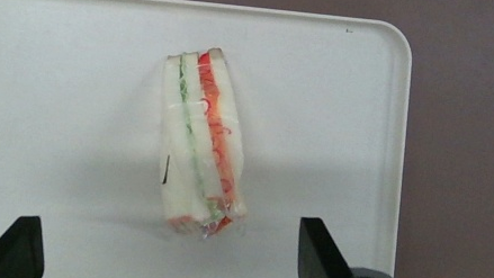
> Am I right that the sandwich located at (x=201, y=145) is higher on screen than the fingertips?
Yes.
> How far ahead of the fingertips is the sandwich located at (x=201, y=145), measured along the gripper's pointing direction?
132 millimetres.
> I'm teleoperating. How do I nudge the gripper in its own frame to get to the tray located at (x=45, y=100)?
115 millimetres to the left / 8 millimetres up / 187 millimetres forward.
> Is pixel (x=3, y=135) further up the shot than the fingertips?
Yes.
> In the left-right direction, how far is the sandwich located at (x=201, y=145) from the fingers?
10 millimetres to the right.
